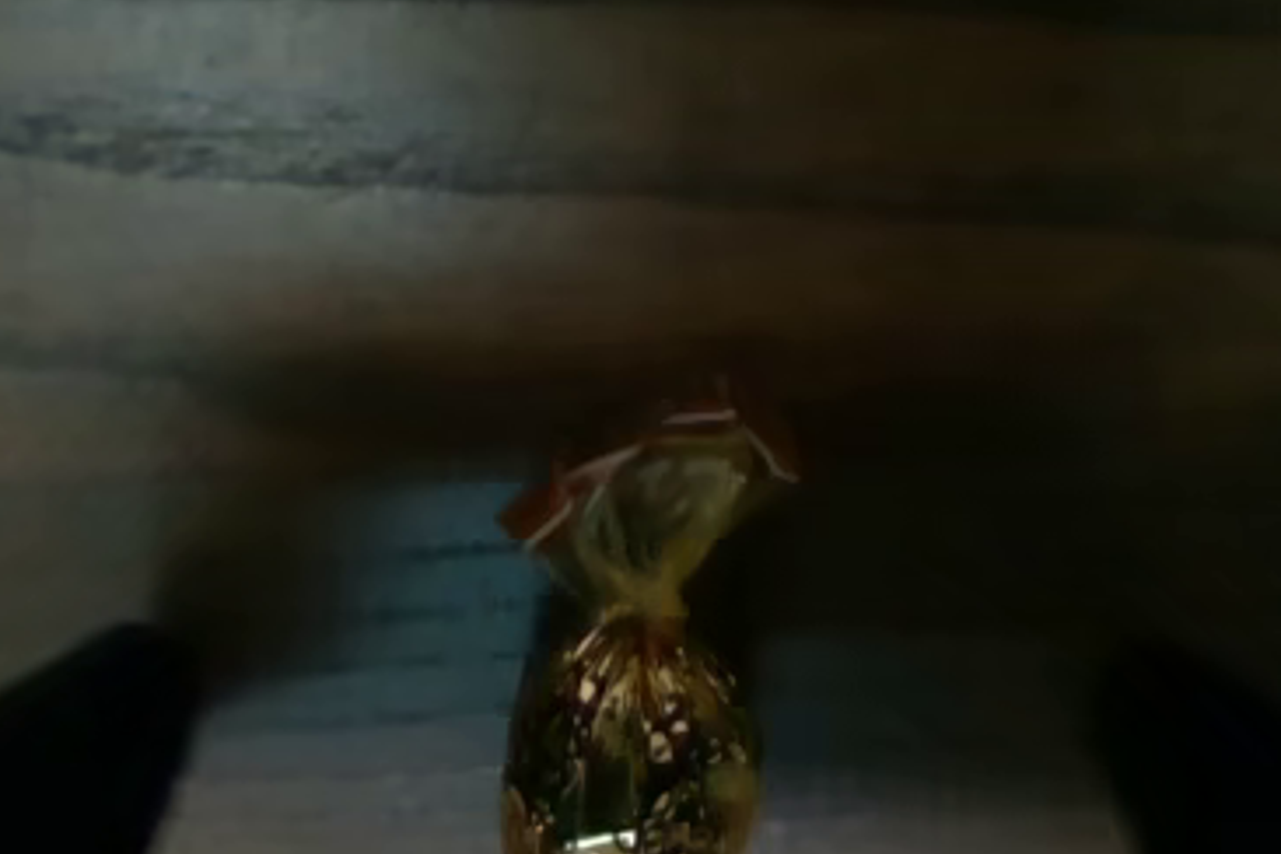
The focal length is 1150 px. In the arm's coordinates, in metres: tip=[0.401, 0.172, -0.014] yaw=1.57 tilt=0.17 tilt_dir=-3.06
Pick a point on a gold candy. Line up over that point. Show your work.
Gold candy: pixel (635, 708)
Going straight down, the gripper lands at: (658, 635)
Error right in the picture ≈ -0.001 m
Error up in the picture ≈ 0.002 m
Picture right, in the arm's axes = (cos(yaw), sin(yaw)) = (cos(1.57), sin(1.57)) = (0.001, 1.000)
Picture up, in the arm's axes = (-sin(yaw), cos(yaw)) = (-1.000, 0.001)
Move = error right × picture right + error up × picture up = -0.001 × (0.001, 1.000) + 0.002 × (-1.000, 0.001) = (-0.002, -0.001) m
Target = tip + move = (0.401, 0.172) + (-0.002, -0.001) = (0.399, 0.171) m
Length of the move = √((-0.002)² + (-0.001)²) = 0.002 m
Already lined up (within 0.02 m)? 0.002 < 0.02, so yes
